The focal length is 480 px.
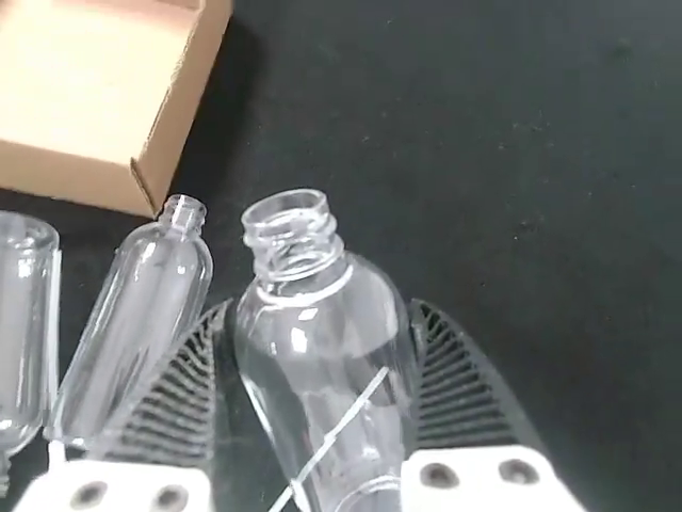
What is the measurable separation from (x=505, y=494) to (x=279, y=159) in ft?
0.710

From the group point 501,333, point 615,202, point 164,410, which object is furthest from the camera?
point 615,202

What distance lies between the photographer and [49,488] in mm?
73

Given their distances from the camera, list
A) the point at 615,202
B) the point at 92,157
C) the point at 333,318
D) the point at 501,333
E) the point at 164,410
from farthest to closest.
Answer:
the point at 615,202 > the point at 501,333 > the point at 92,157 > the point at 333,318 > the point at 164,410

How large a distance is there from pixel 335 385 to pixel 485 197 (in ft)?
0.597

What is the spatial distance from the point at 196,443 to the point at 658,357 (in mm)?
238

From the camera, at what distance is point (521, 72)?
30.1cm

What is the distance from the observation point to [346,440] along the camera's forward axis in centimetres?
11.7

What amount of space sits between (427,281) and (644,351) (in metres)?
0.111

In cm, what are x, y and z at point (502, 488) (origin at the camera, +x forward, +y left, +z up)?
(7.3, -2.5, -3.6)

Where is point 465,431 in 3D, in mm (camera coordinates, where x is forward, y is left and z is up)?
(85, -23, -32)

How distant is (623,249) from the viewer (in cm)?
26.0

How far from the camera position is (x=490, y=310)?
0.788 feet

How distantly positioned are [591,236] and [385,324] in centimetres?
19.4

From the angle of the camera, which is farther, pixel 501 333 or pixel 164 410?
pixel 501 333

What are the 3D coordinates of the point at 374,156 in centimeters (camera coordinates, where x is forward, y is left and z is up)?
(26.9, -2.2, 5.2)

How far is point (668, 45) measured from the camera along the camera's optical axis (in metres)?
0.322

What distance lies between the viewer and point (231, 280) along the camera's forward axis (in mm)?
235

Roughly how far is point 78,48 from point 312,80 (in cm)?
13.3

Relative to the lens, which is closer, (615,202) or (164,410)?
(164,410)

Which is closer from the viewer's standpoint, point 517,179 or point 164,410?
point 164,410

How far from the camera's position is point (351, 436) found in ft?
0.383

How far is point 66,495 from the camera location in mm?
72
